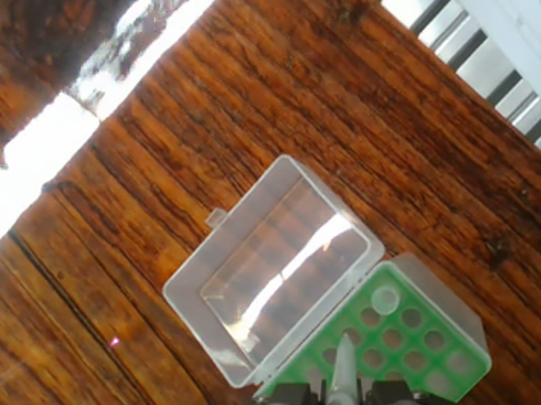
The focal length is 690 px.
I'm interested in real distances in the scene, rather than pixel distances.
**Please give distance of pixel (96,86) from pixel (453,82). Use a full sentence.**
Measured point to point, pixel (96,86) and pixel (453,82) are 29.5 cm apart.

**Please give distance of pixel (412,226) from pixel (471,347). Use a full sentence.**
Measured point to point, pixel (412,226) and pixel (471,347) are 15.3 cm apart.

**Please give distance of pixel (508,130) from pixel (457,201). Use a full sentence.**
Measured point to point, pixel (508,130) and pixel (457,201) are 6.5 cm apart.

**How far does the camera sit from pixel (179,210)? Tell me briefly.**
Pixel (179,210) has a depth from the camera of 57.7 cm.

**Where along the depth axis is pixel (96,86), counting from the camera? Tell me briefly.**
Along the camera's viewing axis, pixel (96,86) is 59.7 cm out.

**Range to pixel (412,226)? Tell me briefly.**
The distance from the camera to pixel (412,226) is 52.0 cm.

